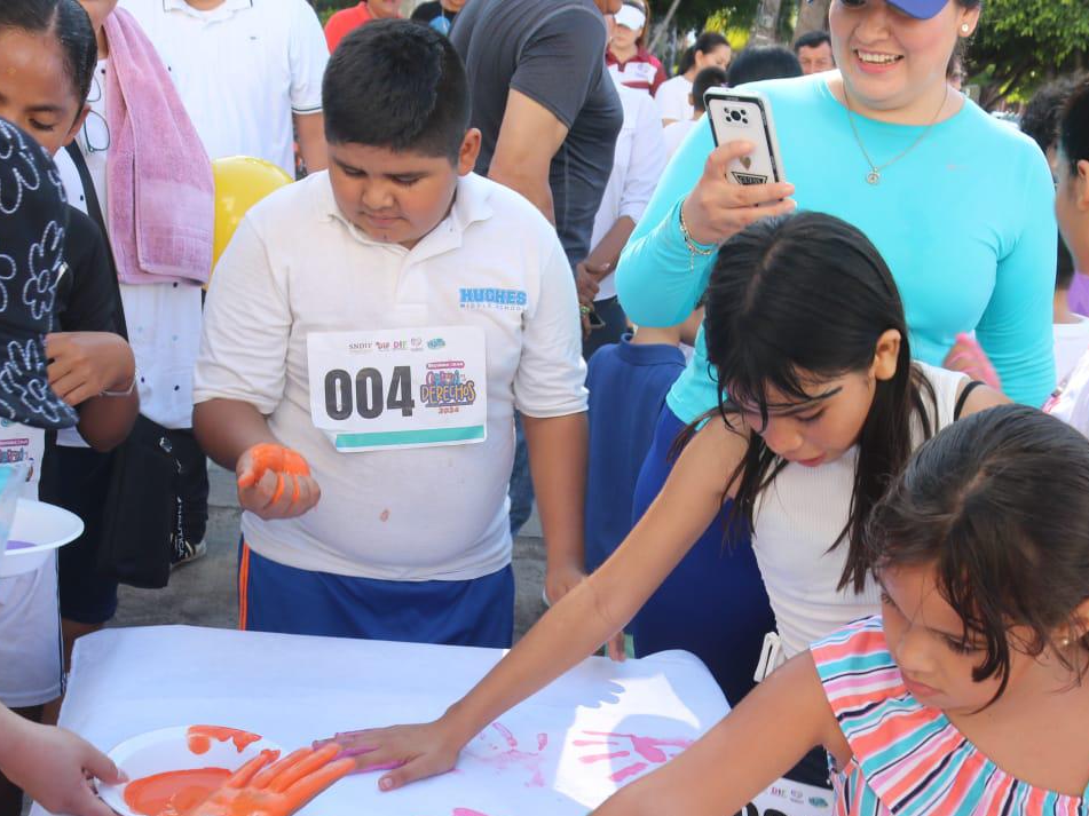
Find the real distance, not the image one, between the yellow balloon at (241, 192) and the pink towel on shoulder at (152, 167).
Answer:
About 0.24 m.
Would the gold necklace at (901, 155) make it through a 0.2 m-wide passage?
Answer:
Yes
